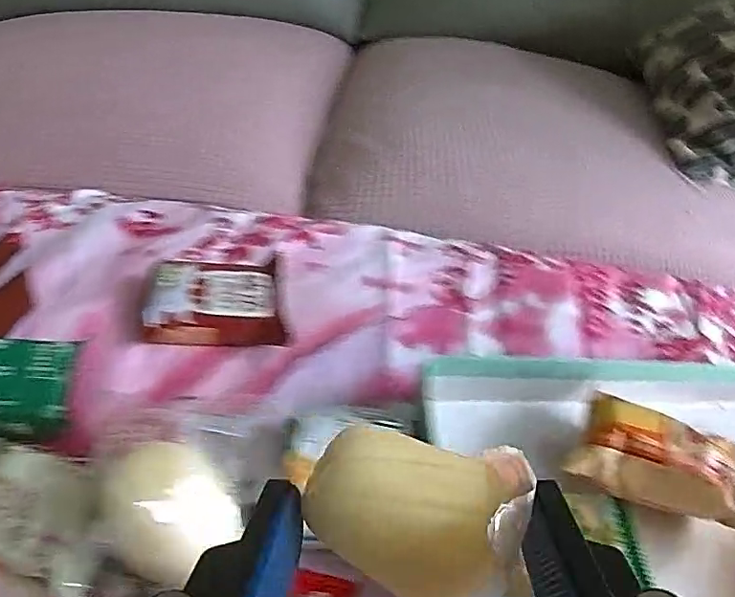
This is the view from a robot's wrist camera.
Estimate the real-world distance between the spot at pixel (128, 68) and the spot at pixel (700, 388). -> Straight line: 665 mm.
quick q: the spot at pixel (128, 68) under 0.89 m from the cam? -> Yes
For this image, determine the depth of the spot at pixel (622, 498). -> It's about 243 mm away.
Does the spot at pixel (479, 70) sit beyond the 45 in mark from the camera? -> No
